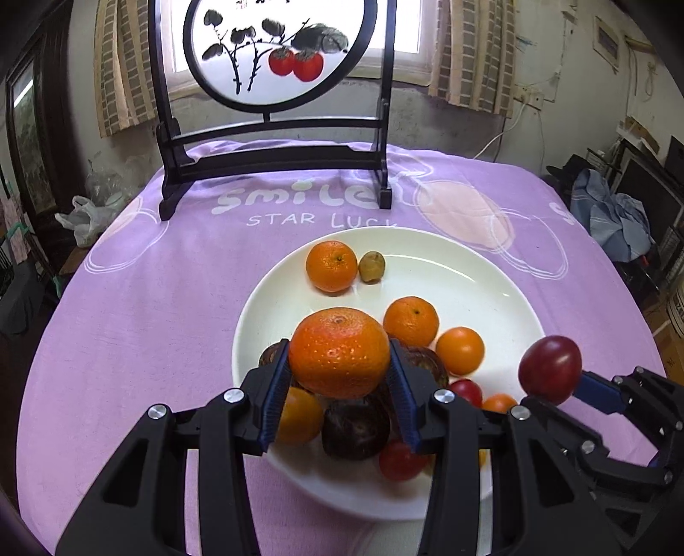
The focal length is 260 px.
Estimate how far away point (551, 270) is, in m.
0.272
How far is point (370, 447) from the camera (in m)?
0.135
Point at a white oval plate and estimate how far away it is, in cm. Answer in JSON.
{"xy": [469, 292], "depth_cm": 23.9}
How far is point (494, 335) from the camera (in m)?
0.209
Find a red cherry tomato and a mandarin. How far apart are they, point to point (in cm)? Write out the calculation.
Red cherry tomato: pixel (397, 462), depth ≈ 12.3 cm
Mandarin: pixel (338, 356), depth ≈ 9.5 cm
Offset in the image plane ≈ 8.4 cm
Depth offset = 12.3 - 9.5 = 2.8 cm
Distance = √(offset in the image plane² + depth offset²) = √(8.4² + 2.8²) = 8.9 cm
